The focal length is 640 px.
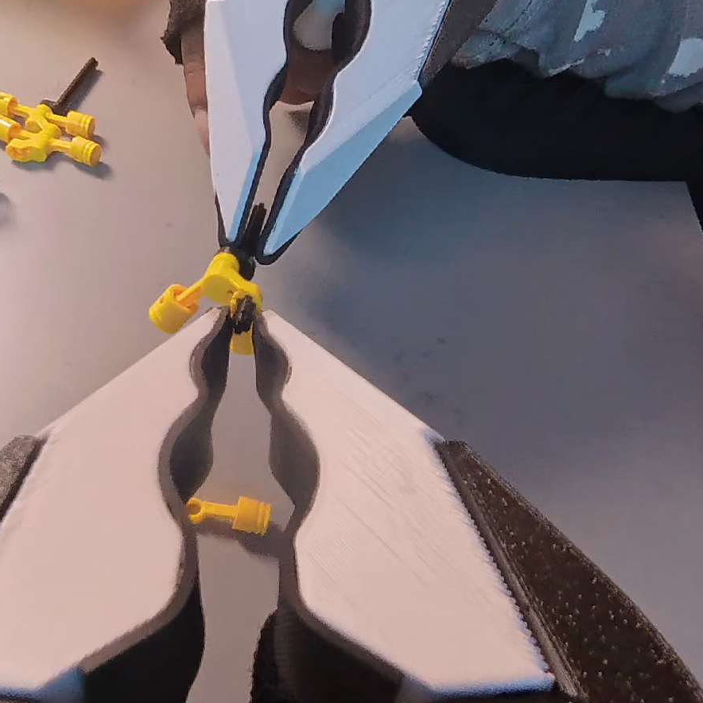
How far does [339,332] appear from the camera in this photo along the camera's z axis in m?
0.244

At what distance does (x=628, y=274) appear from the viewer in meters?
0.314

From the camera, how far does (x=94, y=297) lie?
221 millimetres

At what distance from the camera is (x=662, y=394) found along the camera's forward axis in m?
0.272

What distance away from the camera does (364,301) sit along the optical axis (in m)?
0.258

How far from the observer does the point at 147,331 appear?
0.219 m

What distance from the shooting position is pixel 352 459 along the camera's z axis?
0.094 metres

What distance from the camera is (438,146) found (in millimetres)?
339
